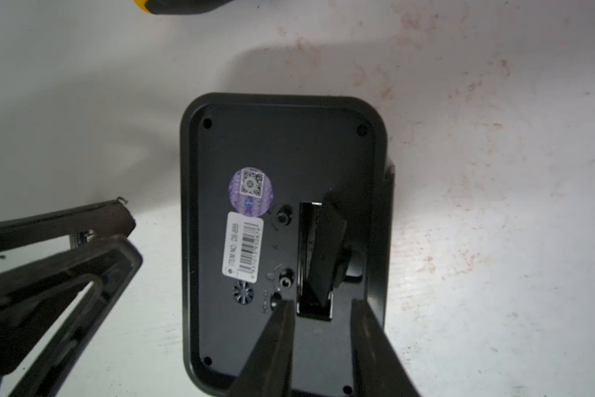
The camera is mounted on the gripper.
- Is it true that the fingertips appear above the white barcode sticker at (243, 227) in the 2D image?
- No
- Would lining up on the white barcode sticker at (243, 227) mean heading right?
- No
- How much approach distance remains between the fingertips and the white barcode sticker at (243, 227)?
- 0.041 m
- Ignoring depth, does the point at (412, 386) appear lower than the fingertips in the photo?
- Yes
